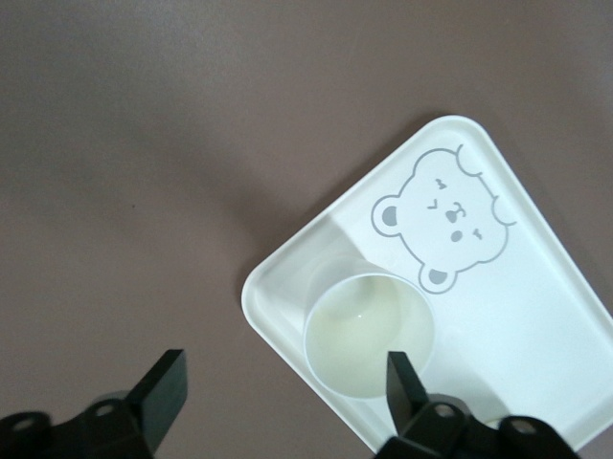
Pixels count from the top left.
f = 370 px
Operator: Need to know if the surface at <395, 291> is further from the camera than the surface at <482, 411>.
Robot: no
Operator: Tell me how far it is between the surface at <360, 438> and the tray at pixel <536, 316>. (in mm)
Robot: 177 millimetres
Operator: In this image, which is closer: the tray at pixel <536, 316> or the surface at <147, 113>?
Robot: the surface at <147, 113>
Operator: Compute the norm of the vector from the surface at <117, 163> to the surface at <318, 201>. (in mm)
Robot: 144 millimetres
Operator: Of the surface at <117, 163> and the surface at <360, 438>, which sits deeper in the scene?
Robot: the surface at <360, 438>
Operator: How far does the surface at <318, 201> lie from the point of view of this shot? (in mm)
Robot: 275 millimetres
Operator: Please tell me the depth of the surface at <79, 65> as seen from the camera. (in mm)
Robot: 244 millimetres
